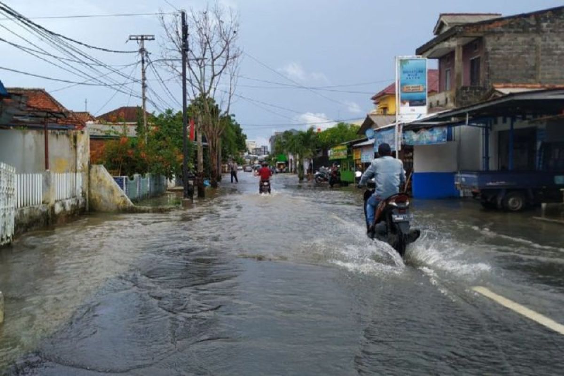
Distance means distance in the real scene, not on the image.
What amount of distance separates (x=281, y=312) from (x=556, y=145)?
51.2 ft

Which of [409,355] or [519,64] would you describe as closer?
[409,355]

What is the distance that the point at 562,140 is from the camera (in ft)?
58.6

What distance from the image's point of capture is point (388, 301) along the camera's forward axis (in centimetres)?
604

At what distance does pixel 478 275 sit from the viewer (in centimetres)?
734

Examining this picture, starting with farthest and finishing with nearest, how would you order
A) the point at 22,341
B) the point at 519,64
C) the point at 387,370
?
the point at 519,64 → the point at 22,341 → the point at 387,370

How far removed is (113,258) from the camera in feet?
30.1

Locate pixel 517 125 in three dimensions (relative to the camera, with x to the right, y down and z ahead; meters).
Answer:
(8.54, -2.26, 20.16)

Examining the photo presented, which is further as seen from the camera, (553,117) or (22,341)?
(553,117)

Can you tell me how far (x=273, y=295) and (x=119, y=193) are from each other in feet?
40.6

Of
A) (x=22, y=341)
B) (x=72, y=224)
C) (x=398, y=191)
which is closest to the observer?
(x=22, y=341)

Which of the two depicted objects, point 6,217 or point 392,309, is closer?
point 392,309

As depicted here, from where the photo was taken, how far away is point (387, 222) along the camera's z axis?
340 inches

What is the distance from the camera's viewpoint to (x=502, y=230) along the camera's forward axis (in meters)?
12.5

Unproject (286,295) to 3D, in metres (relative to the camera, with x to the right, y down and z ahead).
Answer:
(0.06, 1.24, 6.41)

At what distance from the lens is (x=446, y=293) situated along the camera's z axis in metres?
6.38

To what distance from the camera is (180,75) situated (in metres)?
35.8

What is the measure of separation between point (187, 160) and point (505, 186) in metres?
13.2

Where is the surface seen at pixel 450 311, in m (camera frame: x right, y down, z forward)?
(1.71, 1.25, 5.64)

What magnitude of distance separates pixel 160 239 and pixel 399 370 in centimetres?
804

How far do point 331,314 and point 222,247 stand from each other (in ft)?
15.6

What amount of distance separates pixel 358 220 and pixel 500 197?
16.6 feet

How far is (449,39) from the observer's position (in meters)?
26.3
